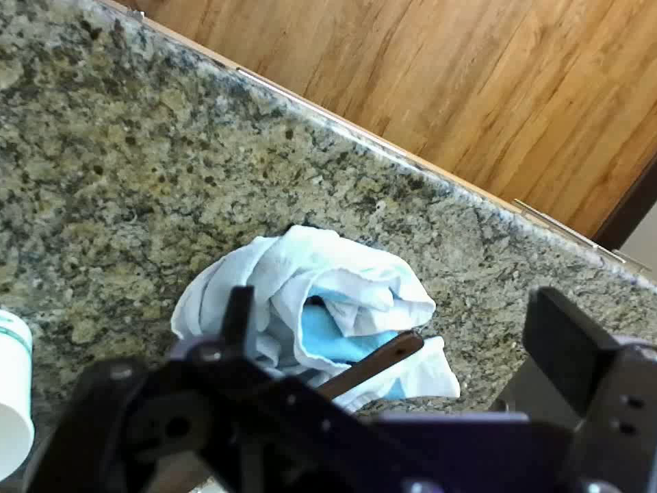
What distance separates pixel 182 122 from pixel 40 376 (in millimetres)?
252

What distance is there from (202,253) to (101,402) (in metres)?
0.329

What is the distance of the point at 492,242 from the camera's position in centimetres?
55.0

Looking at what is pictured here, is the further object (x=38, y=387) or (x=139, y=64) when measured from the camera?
(x=38, y=387)

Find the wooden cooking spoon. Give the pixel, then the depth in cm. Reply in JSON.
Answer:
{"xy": [370, 366], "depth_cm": 41.8}

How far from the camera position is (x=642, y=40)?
5.634 ft

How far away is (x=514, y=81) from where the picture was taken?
1.607 m

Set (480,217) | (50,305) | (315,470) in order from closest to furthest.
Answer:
(315,470) < (50,305) < (480,217)

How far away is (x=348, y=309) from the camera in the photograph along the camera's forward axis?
47.0 cm

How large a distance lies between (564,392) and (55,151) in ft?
1.089

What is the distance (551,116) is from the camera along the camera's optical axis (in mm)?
1732

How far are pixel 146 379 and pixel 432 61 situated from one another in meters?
1.513

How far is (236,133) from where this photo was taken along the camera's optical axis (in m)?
0.377

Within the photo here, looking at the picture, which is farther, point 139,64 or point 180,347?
point 180,347

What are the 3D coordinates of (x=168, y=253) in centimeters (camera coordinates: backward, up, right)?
(-40.4, -0.6, -13.2)

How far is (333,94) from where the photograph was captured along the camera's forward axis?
140.8 centimetres

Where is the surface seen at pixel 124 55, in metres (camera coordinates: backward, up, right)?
(-0.320, 0.125, -0.133)

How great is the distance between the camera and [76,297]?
0.392 metres
